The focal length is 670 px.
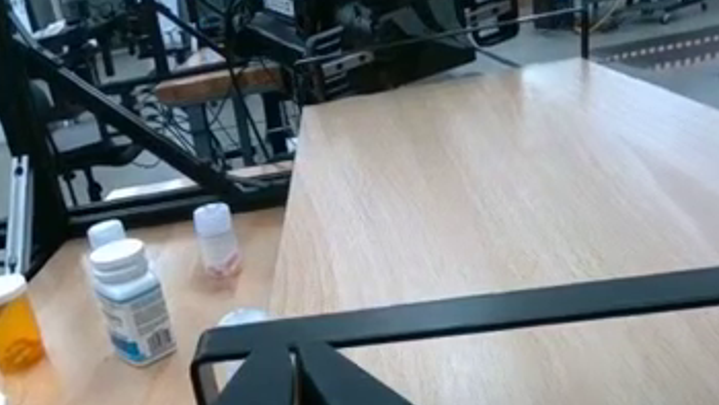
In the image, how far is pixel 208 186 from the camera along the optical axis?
0.759 metres

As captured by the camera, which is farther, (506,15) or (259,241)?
(259,241)

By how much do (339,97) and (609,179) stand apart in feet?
0.924

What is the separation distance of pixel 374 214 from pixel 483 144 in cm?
9.6

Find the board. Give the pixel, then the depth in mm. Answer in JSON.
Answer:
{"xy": [572, 196], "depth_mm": 262}

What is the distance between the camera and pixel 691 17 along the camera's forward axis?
4.696 metres

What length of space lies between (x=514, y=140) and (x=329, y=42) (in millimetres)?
245

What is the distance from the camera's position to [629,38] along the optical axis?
451.9 cm

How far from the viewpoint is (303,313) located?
197mm

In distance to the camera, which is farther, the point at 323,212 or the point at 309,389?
the point at 323,212

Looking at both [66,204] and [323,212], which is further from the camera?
[66,204]

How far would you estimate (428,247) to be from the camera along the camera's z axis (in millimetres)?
232

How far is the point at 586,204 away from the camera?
0.253 m

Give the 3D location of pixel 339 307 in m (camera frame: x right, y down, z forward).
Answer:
(-0.006, 0.031, 0.198)

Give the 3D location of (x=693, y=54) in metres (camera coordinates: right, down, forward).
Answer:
(1.745, -0.775, 3.989)

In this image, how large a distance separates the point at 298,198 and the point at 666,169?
0.469 feet

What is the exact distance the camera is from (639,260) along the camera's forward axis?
0.208m

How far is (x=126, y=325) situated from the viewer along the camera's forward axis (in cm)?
44.9
